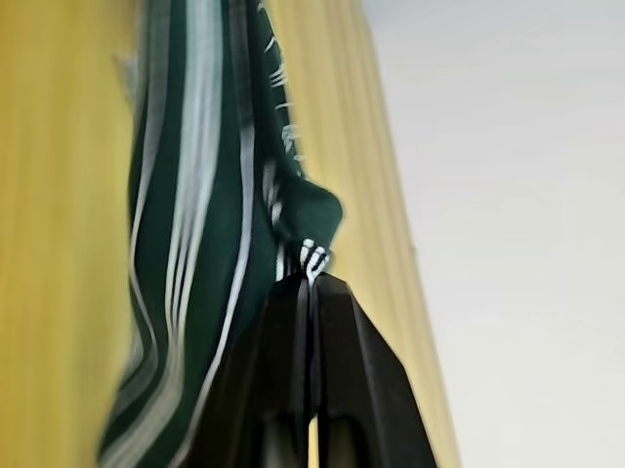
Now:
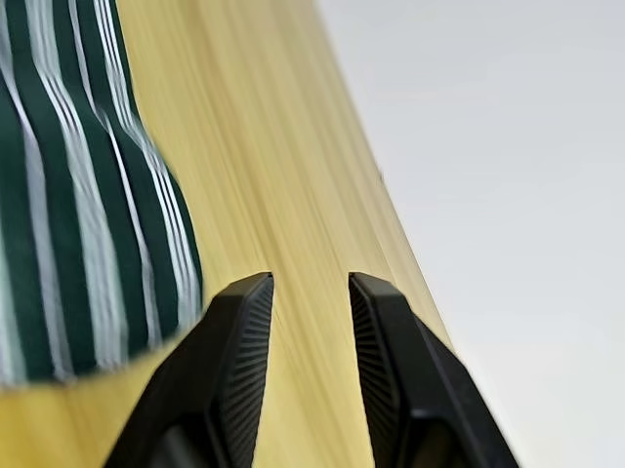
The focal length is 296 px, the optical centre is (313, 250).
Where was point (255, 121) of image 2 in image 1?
hidden
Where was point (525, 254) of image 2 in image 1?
[526, 385]
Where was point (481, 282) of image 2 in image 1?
[475, 400]
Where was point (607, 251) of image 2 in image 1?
[609, 406]
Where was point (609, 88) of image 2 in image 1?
out of view
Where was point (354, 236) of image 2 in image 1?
hidden
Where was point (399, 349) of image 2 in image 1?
on the gripper
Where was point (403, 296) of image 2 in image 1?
on the gripper
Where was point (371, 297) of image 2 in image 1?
on the gripper
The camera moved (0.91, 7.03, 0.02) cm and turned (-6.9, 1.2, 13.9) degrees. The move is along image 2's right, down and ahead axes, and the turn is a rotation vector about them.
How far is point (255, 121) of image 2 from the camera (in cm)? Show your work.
In image 1: hidden, so can't triangulate
Depth ≈ 31.0 cm
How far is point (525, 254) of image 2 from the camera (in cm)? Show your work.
In image 1: (526, 385)
Lens distortion: small
Without the rotation = (526, 385) rotated by (6.9, -1.2, -13.9) degrees = (530, 292)
Shift in y = 292 - 254 = 38 px
Pixels from centre = 292 - 250 = 42 px
Depth = (focal length × move down - pixels from centre × move ahead) / shift = (296 × 7.03 - 42 × 0.02) / 38 = (2080.88 - 0.84) / 38 = 2080.04 / 38 = 54.7 cm
